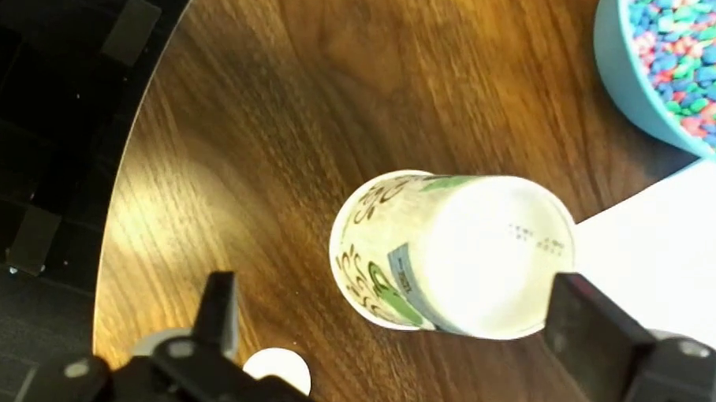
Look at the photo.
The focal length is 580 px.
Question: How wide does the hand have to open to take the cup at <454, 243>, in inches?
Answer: 2.3 inches.

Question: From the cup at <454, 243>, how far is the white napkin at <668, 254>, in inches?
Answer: 8.2 inches.

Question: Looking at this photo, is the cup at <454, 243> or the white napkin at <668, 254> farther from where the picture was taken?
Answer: The white napkin.

